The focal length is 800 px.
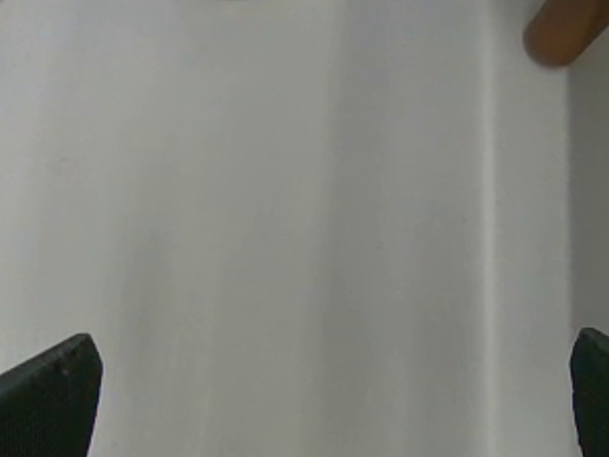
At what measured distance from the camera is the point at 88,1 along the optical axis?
0.37m

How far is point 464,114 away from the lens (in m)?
0.40

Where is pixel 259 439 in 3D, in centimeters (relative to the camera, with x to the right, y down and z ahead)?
(-1.8, 8.9, 33.3)

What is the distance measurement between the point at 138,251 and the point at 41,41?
10.6cm

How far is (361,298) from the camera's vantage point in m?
0.36

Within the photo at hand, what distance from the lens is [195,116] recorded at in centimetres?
36.6

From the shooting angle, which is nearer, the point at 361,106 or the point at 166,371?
the point at 166,371

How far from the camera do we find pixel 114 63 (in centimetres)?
36.4

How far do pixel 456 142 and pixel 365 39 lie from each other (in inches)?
2.68

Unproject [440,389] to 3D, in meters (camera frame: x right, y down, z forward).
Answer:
(0.061, 0.073, 0.355)

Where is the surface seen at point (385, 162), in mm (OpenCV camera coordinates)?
(39, -31, 379)

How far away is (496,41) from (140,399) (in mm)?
251

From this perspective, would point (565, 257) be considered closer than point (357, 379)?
No

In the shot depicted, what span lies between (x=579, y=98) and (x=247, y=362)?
0.732 feet

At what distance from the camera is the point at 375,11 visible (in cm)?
40.1

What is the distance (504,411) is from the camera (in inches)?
14.12

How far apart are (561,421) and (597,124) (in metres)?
0.16

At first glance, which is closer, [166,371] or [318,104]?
[166,371]

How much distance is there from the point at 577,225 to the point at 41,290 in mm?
254

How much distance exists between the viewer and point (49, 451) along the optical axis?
124 mm

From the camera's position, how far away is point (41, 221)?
0.34 metres
